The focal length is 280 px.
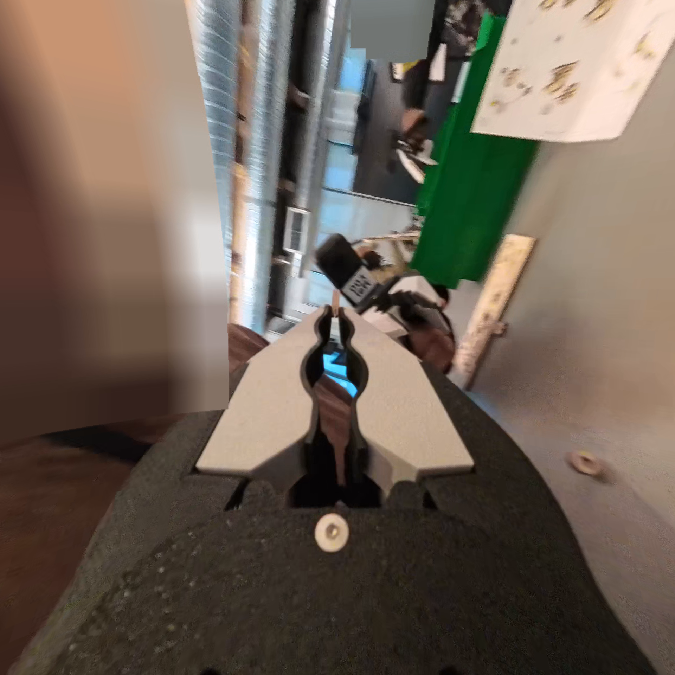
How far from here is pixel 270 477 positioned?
6.5 centimetres

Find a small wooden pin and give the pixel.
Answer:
(334,300)

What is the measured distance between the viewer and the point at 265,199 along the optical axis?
11.439 feet

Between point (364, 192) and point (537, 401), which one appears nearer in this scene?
point (537, 401)

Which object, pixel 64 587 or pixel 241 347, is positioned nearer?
pixel 64 587

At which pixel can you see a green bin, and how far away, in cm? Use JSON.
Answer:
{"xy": [467, 182], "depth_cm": 36.3}

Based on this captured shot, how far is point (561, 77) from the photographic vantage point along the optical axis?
233 millimetres

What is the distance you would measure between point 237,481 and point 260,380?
32 mm

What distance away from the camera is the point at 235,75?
2.499 metres

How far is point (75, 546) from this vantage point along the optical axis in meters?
0.182

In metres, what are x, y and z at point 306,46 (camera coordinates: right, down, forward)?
(-0.420, -3.977, 3.871)

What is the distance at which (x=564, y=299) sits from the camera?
178mm

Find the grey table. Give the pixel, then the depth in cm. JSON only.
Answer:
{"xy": [584, 328], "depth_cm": 14.9}

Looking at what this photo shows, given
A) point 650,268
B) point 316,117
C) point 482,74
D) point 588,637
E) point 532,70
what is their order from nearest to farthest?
point 588,637 → point 650,268 → point 532,70 → point 482,74 → point 316,117

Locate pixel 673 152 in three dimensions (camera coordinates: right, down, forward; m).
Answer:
(0.149, -0.082, 0.126)

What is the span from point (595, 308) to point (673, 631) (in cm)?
12.4

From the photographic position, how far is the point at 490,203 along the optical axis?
1.207ft

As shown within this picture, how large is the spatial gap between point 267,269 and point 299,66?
282.1 centimetres

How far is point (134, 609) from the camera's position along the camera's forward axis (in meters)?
0.041

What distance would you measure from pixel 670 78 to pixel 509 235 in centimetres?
18.2
